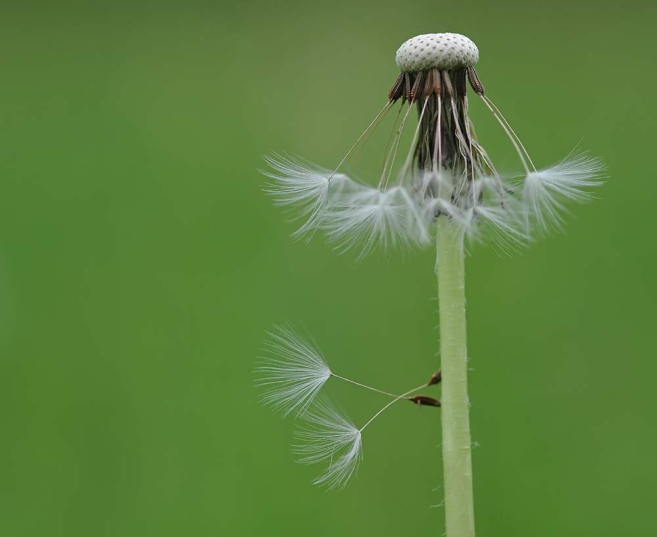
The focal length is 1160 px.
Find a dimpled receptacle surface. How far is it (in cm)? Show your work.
Pixel: (436, 52)
Opposite edges: (395, 57), (478, 49)
Size in pixels = sqrt((478 - 395)^2 + (57 - 49)^2) = 83 px
True size ≈ 1.0 cm
Depth = focal length * true size / size in pixels = 1160 * 1.0 / 83 = 14.0 cm
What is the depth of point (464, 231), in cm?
14.0
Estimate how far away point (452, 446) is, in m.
0.142
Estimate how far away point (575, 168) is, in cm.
16.3
